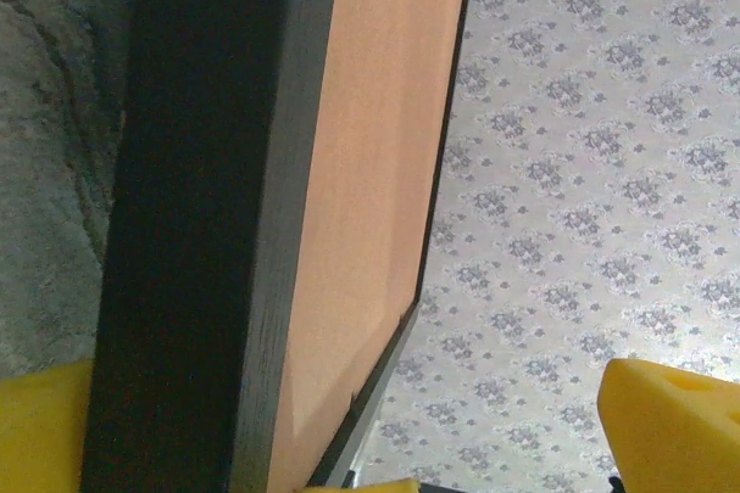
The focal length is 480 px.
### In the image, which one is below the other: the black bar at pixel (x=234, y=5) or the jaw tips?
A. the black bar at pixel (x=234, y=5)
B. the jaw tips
B.

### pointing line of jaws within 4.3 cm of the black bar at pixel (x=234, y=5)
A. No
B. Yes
A.

